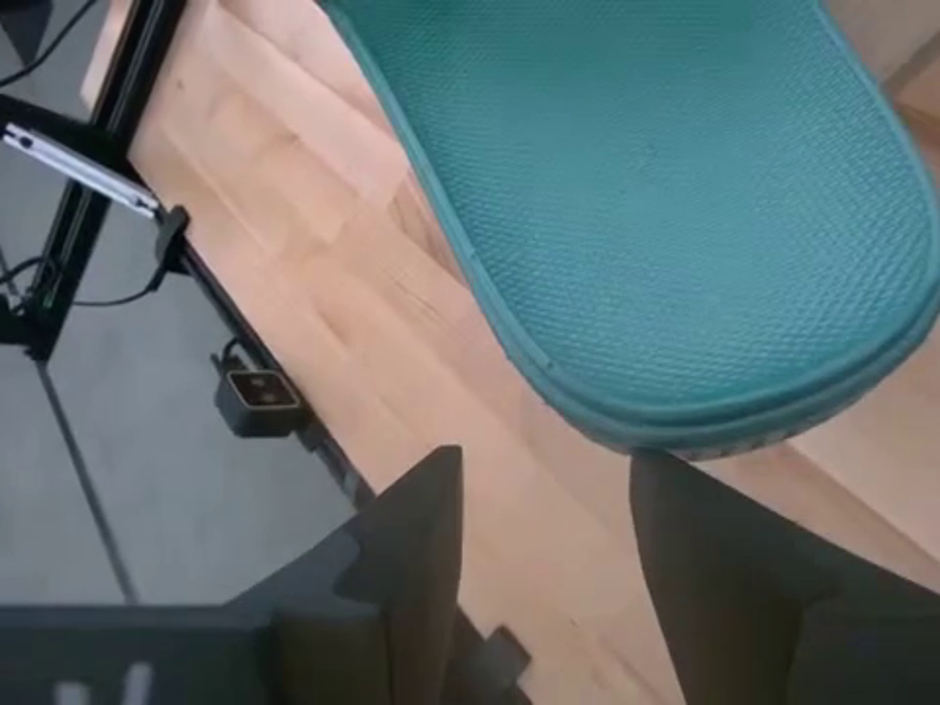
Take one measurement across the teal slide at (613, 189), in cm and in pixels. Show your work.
Real size ≈ 8.8 cm
Opposite edges: (463, 268), (859, 62)
Size in pixels = sqrt((859 - 463)^2 + (268 - 62)^2) = 446 px
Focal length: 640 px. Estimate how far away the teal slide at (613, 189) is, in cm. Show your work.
Depth = focal length * real size / size in pixels = 640 * 8.8 / 446 = 12.6 cm
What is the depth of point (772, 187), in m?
0.119
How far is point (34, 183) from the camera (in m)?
3.403
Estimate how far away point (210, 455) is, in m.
2.146
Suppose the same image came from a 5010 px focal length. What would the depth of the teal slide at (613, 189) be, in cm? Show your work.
Depth = focal length * real size / size in pixels = 5010 * 8.8 / 446 = 98.9 cm
